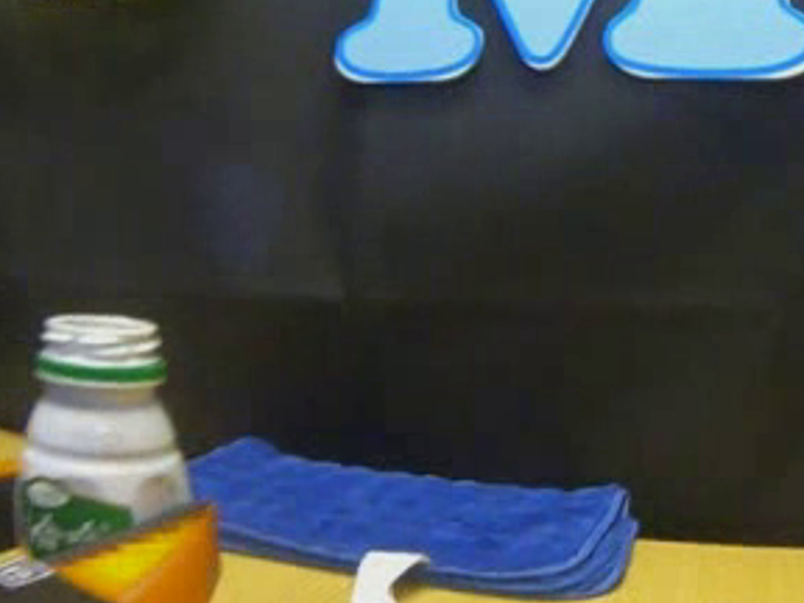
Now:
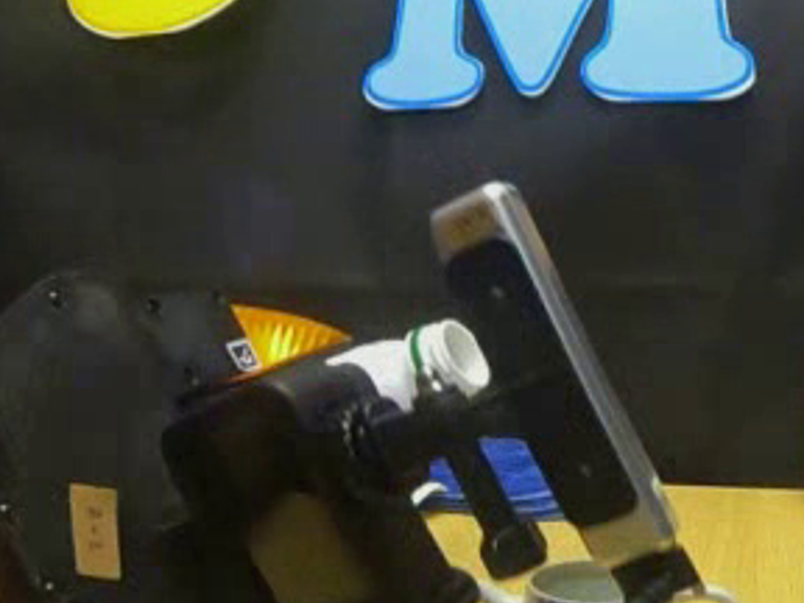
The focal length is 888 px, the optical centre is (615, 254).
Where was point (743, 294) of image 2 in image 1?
[794, 318]
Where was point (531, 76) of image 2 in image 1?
[542, 45]
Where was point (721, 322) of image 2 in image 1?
[768, 352]
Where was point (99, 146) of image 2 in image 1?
[26, 124]
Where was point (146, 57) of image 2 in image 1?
[86, 20]
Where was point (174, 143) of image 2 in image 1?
[111, 121]
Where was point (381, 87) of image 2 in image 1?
[356, 56]
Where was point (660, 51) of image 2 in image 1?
[701, 18]
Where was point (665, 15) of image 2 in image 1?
out of view
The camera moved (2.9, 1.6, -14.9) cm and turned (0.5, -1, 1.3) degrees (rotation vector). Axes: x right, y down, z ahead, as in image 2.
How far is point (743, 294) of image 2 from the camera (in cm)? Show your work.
In image 1: (794, 318)
Lens distortion: too large to triangulate
Depth by eye: about 77.1 cm
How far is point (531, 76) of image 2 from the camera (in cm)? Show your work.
In image 1: (542, 45)
Lens distortion: too large to triangulate
Depth by eye: about 78.1 cm
